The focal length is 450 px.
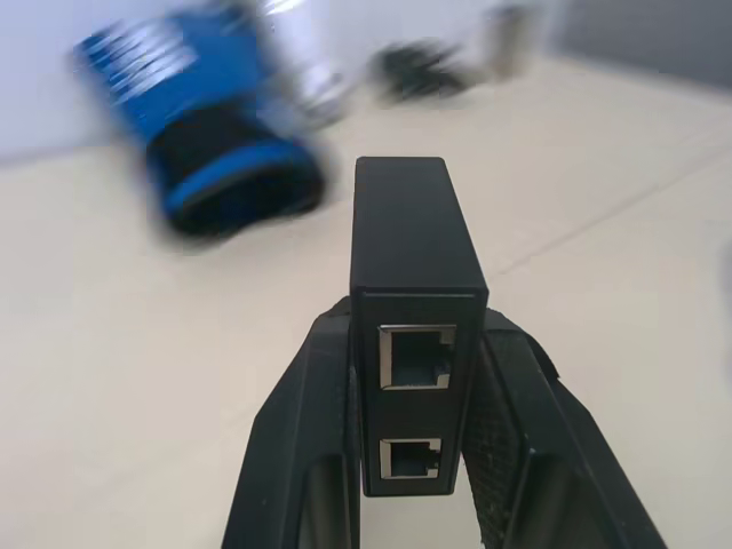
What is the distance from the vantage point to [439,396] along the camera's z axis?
76 mm

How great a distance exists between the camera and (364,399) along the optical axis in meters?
0.08

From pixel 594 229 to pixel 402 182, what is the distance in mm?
305

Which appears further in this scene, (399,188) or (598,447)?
(399,188)

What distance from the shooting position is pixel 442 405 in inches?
3.03

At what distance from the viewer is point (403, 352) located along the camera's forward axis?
72 millimetres

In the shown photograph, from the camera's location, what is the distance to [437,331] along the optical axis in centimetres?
6.9

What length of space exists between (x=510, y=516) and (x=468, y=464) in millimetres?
19

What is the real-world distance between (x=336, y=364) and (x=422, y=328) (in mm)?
14

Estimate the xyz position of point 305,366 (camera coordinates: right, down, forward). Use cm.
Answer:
(-1.0, 1.4, 7.1)

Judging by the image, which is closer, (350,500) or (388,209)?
(350,500)

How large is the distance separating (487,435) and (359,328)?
2.6cm

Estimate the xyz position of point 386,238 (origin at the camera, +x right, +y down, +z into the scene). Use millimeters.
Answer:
(3, -7, 77)

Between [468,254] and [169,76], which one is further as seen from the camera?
[169,76]

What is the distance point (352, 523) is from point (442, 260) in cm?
4.1

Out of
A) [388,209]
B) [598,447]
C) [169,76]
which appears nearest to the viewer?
[598,447]

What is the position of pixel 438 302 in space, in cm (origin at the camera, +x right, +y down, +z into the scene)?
(1.1, 0.4, 6.7)

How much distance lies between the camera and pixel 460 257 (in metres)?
0.07

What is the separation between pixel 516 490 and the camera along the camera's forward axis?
6.1 centimetres

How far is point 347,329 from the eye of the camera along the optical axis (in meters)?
0.08

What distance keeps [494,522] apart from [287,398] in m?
0.04

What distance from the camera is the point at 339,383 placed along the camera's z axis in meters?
0.07

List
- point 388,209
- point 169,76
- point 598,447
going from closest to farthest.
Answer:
point 598,447
point 388,209
point 169,76
